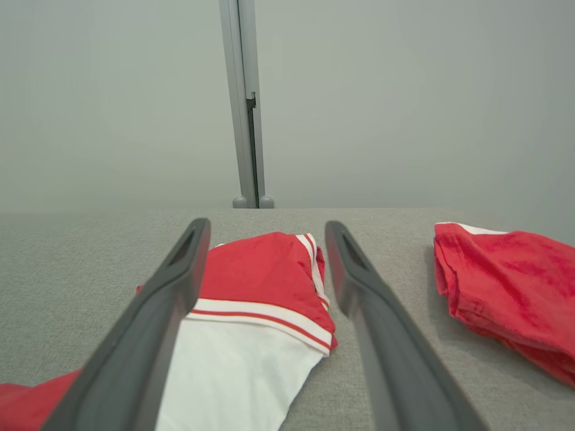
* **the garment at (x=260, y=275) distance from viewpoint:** 10 inches
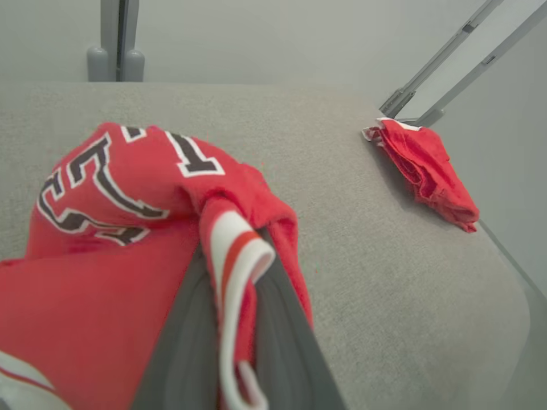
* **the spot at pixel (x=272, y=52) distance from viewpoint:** 26 inches
